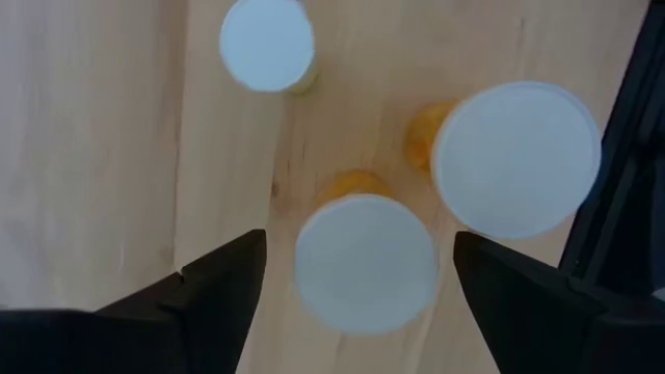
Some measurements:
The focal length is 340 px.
Prompt: How wide must the gripper open to fit around the white cap @ (366, 256)? In centimeters, please.
Response: 4.4

Prompt: From the camera, how far is the white cap @ (366, 256)? In centimeters, please.
Response: 10.3

